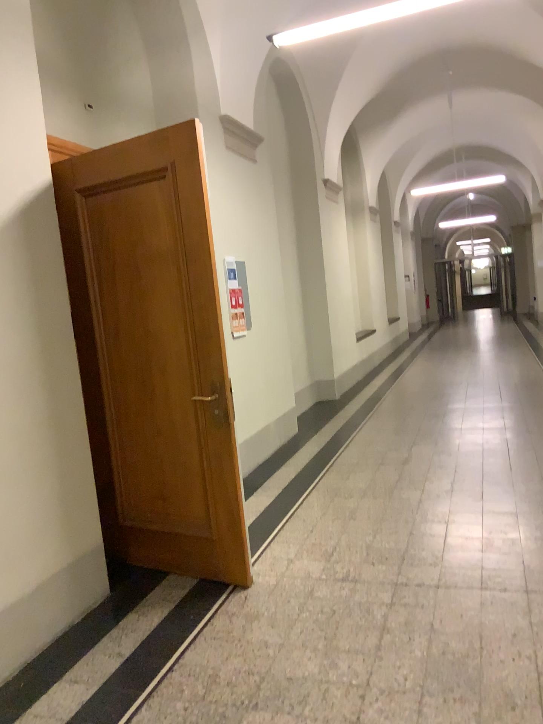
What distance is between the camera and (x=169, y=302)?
3143 millimetres

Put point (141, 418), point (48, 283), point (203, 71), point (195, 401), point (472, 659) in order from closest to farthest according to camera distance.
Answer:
point (472, 659)
point (48, 283)
point (195, 401)
point (141, 418)
point (203, 71)

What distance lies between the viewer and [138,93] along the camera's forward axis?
15.0 feet

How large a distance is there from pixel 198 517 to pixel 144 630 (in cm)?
66

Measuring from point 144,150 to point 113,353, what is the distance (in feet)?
3.71

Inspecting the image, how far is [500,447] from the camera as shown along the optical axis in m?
4.96

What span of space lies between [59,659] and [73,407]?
1.14 m

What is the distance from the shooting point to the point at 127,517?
3561 millimetres

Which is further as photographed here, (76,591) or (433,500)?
(433,500)

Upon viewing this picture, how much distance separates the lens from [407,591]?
2.86 metres

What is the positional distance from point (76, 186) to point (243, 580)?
233 centimetres

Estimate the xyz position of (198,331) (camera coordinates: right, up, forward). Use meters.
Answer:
(-0.37, 0.12, 3.05)

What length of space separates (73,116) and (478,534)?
351cm

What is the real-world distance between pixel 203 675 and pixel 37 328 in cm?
169

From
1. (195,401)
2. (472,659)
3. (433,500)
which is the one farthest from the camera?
(433,500)

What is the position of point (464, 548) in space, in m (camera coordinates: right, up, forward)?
(1.04, -1.05, 3.23)

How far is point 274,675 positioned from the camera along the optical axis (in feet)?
7.65

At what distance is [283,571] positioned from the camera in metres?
3.20

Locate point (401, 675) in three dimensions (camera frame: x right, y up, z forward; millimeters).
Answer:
(492, -1205, 2248)

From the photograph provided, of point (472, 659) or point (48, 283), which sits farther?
point (48, 283)

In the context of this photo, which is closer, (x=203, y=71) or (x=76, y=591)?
(x=76, y=591)

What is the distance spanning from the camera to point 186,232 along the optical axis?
2992 millimetres

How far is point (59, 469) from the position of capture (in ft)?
9.49
